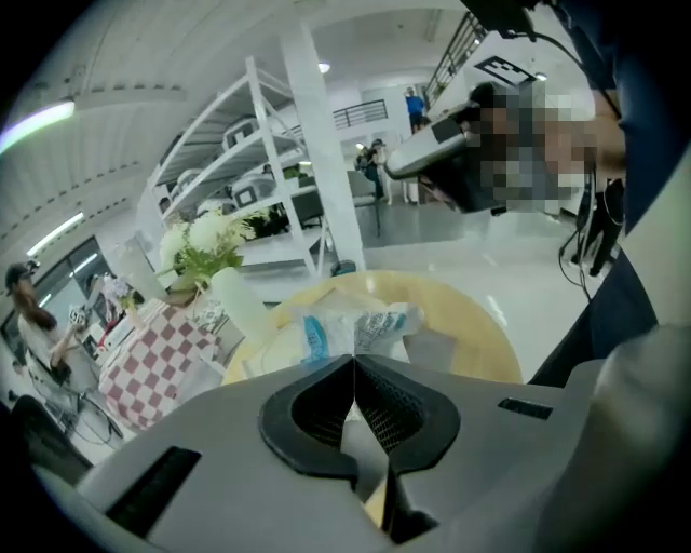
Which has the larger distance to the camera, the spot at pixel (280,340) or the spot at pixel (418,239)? The spot at pixel (418,239)
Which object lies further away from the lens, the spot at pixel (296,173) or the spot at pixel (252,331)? The spot at pixel (296,173)
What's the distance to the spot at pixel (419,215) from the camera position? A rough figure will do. Around 8 ft
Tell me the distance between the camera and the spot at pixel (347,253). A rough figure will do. Around 5 ft
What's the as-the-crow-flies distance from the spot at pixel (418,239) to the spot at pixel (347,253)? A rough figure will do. Around 3 ft
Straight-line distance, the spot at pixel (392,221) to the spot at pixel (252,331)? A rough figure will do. Around 8 ft
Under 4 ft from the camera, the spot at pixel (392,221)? No
